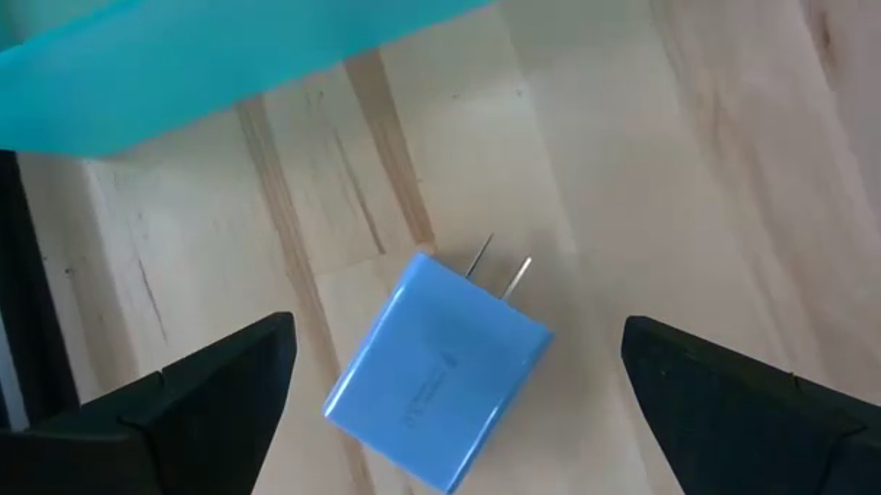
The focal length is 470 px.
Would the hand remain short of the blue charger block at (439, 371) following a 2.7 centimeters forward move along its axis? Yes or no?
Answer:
no
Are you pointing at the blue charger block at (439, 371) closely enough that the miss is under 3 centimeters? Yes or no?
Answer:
yes
